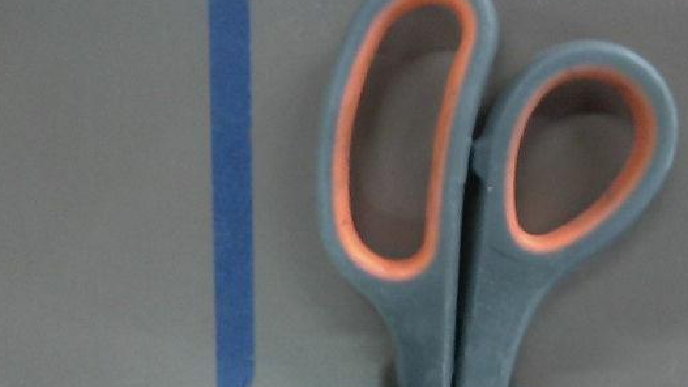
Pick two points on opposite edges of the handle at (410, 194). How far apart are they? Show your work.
Physical size: about 3.4 cm
Endpoints: (318, 182), (461, 201)
Size in pixels = sqrt((461 - 318)^2 + (201 - 182)^2) = 144 px
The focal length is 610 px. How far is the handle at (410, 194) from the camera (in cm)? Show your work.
Depth = focal length * physical size / size in pixels = 610 * 3.4 / 144 = 14.4 cm
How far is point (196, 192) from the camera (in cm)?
15.1
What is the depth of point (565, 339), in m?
0.153
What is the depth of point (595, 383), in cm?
15.4
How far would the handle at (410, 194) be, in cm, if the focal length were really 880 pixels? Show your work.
Depth = focal length * physical size / size in pixels = 880 * 3.4 / 144 = 20.8 cm
